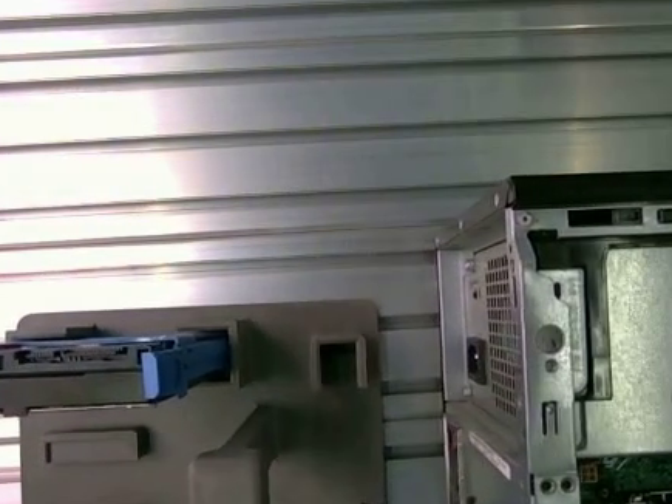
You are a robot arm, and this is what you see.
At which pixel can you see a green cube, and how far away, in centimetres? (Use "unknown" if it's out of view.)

unknown

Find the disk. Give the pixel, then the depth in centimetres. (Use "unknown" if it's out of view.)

<61, 370>, 22.1 centimeters

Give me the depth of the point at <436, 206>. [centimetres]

38.3 centimeters

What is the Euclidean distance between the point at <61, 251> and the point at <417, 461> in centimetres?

25.6 centimeters

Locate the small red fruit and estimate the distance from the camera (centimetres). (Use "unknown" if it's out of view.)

unknown

